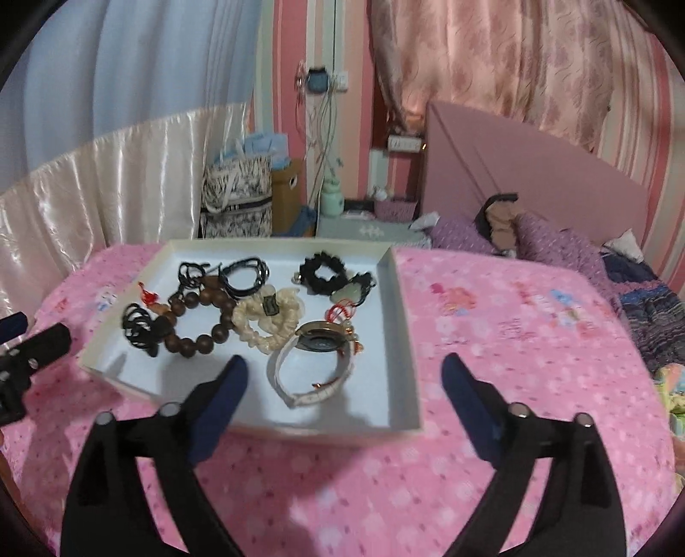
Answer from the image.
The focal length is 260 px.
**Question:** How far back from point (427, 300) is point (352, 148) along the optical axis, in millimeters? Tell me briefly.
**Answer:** It's 797 millimetres deeper.

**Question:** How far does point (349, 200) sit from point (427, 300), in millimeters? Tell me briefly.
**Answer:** 1027 millimetres or so.

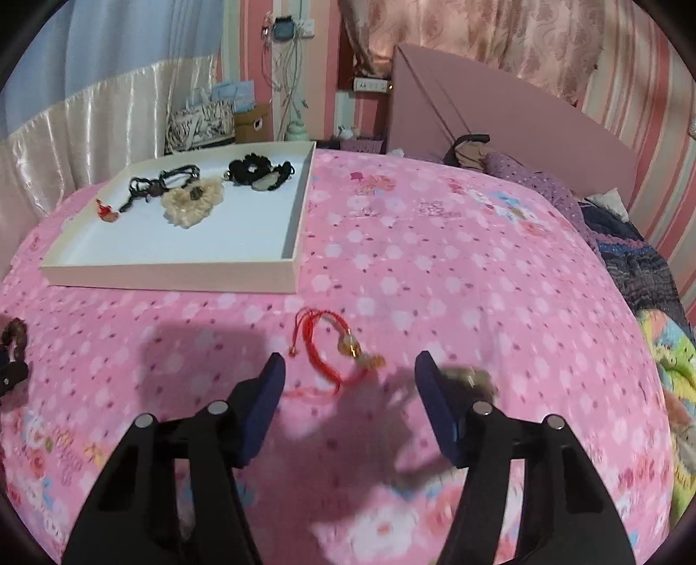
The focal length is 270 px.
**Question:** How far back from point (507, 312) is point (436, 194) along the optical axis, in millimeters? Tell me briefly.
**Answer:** It's 108 millimetres deeper.

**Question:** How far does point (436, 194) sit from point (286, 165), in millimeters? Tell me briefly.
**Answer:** 184 millimetres or so.

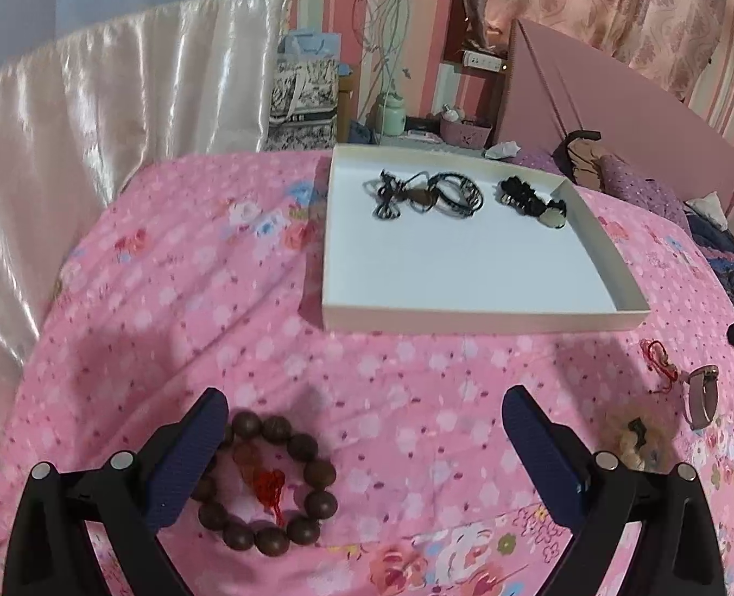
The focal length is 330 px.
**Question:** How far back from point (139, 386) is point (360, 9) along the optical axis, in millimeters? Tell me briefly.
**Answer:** It's 666 millimetres deeper.

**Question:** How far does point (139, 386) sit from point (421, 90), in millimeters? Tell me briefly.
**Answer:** 1316 millimetres or so.

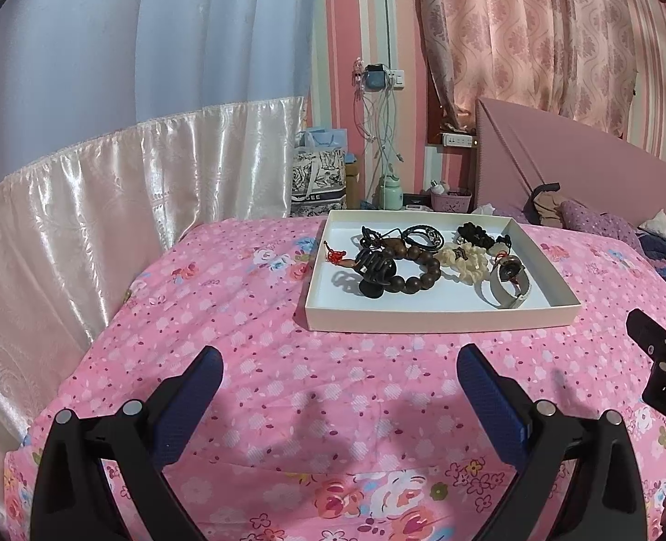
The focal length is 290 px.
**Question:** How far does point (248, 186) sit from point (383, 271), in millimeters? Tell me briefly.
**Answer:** 552 millimetres or so.

